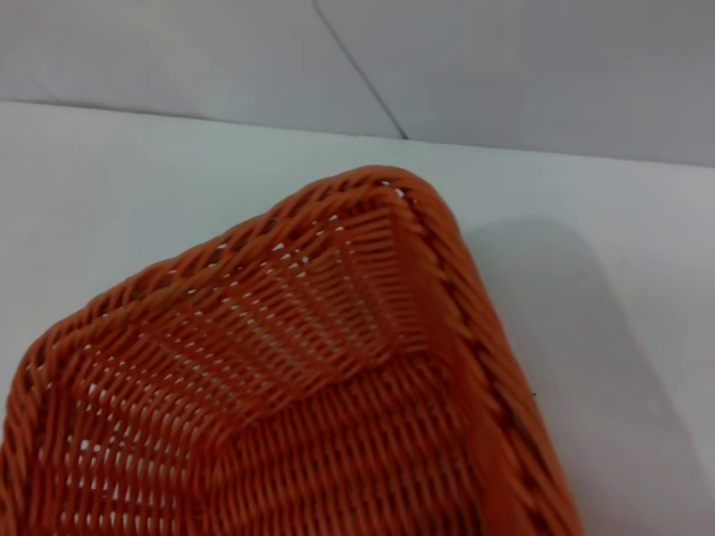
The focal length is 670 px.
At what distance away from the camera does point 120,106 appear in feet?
1.687

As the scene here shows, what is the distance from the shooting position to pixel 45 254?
0.489 meters

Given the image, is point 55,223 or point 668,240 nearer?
point 668,240

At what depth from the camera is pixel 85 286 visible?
1.483 feet

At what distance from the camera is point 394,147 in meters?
0.381

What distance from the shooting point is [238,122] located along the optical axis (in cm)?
45.0

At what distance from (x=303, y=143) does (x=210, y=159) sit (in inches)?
2.91

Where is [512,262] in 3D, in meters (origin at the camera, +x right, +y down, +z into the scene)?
(0.069, -0.003, 0.317)

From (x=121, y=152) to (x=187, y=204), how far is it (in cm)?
9.8

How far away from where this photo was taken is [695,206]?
29.0cm

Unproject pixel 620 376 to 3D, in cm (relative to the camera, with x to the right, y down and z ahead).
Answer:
(10.2, 4.3, 27.3)

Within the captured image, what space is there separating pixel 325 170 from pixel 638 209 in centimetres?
17.7

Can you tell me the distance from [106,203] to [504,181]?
29.1 cm

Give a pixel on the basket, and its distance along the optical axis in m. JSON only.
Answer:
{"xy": [313, 392], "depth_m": 0.318}

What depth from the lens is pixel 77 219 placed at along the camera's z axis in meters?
0.491

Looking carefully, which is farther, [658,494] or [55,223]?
[55,223]

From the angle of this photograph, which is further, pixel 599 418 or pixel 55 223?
pixel 55 223

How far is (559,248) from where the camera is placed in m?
0.309
